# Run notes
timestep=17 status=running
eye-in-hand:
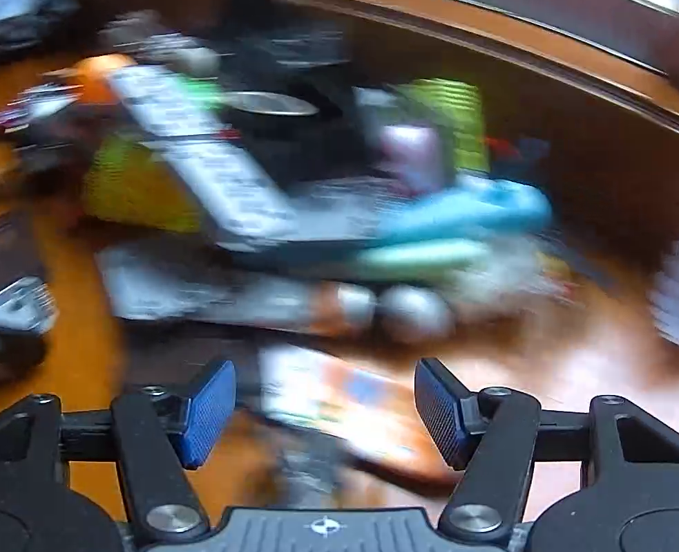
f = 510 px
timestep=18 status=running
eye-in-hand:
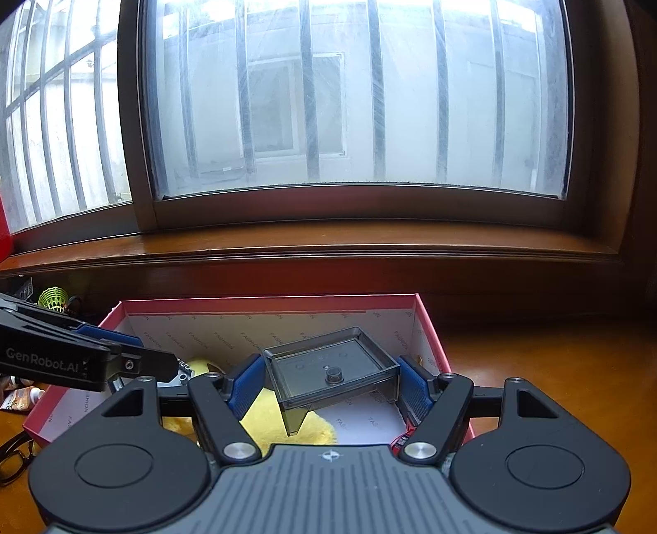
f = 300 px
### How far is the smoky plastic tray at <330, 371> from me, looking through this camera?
4.9 inches

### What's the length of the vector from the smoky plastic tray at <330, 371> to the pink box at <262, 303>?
5.4 inches

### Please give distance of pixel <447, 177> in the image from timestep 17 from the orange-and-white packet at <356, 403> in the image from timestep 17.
5.1 inches

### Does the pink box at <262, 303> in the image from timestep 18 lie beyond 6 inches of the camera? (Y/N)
Y

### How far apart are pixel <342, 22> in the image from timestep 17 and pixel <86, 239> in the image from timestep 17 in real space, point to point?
9.2 inches

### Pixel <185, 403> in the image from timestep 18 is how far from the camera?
3.2 inches

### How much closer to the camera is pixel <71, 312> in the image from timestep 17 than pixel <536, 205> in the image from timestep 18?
6.1 inches

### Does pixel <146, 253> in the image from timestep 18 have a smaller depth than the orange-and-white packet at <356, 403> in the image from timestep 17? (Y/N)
N

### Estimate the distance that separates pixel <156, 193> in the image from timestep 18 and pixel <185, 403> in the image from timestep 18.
17.5 inches

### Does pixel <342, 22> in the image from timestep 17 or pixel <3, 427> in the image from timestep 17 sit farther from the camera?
Pixel <342, 22> in the image from timestep 17

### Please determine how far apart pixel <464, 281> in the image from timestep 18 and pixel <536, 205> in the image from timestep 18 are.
7.9 inches

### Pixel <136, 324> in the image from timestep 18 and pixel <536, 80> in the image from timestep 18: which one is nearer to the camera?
Pixel <136, 324> in the image from timestep 18

